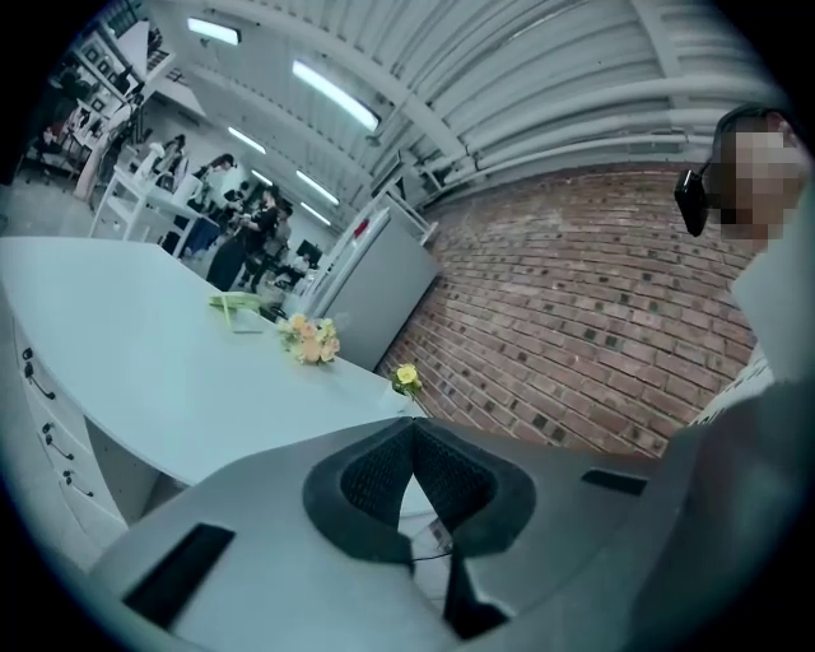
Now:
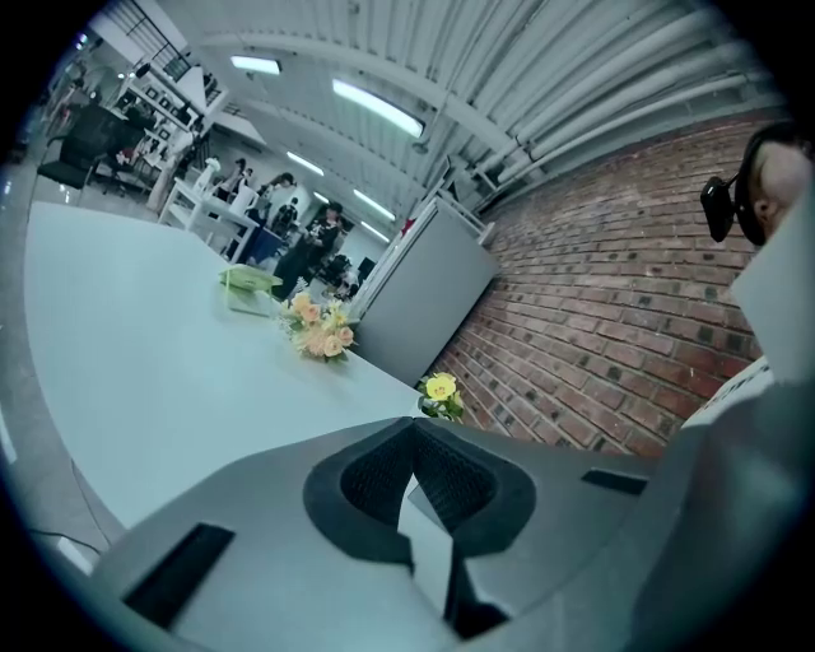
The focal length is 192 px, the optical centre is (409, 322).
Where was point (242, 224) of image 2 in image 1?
[184, 216]
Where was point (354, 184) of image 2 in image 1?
[297, 164]
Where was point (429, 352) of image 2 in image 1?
[383, 340]
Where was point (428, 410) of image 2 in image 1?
[397, 391]
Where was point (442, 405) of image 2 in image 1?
[407, 386]
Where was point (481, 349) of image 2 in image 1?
[427, 338]
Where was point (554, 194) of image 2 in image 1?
[493, 203]
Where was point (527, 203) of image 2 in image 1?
[468, 206]
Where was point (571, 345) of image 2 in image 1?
[493, 336]
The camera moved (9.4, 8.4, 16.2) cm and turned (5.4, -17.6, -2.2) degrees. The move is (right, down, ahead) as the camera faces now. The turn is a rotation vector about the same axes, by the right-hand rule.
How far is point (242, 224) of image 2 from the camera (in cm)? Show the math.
In image 1: (184, 216)
Lens distortion: too large to triangulate
Depth ≈ 147.1 cm
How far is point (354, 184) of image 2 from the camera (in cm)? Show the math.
In image 1: (297, 164)
Lens distortion: too large to triangulate
Depth ≈ 397.9 cm
